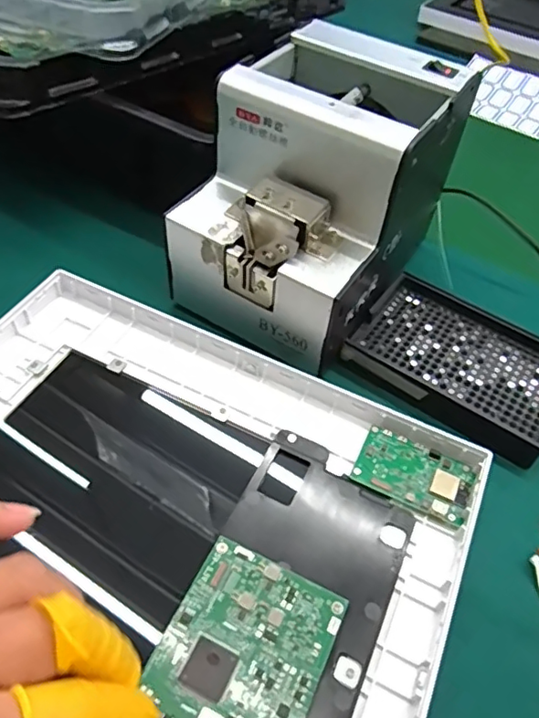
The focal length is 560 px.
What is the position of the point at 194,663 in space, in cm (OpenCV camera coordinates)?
(-3.3, 13.2, 24.0)

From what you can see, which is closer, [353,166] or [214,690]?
[214,690]

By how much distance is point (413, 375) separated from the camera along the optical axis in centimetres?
36.4

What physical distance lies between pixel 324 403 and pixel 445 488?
3.32 inches

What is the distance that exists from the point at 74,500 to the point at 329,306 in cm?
191.8

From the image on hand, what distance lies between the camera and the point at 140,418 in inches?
47.00

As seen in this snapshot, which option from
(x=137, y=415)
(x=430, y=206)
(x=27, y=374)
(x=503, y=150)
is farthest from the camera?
(x=137, y=415)

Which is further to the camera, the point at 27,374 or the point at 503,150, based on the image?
the point at 503,150

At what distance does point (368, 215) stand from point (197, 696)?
0.875 feet

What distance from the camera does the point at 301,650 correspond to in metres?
0.247

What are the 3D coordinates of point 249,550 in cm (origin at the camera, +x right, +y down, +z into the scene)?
(-1.0, 9.5, 27.5)

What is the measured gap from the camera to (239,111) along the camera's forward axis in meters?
0.331

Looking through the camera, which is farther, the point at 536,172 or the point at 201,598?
the point at 536,172

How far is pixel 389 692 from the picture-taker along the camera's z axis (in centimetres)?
24.7

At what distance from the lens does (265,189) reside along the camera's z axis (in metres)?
0.327

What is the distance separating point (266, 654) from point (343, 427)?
0.133m

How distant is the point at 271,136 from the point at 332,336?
0.408ft

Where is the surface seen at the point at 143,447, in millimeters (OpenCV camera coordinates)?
(-274, 193, 1213)

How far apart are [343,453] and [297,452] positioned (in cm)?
2.7

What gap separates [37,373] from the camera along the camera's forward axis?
0.342 meters

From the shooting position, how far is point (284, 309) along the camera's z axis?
1.111 ft

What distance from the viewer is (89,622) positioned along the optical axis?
183 millimetres

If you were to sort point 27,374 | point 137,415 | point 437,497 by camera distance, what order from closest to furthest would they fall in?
point 437,497 < point 27,374 < point 137,415
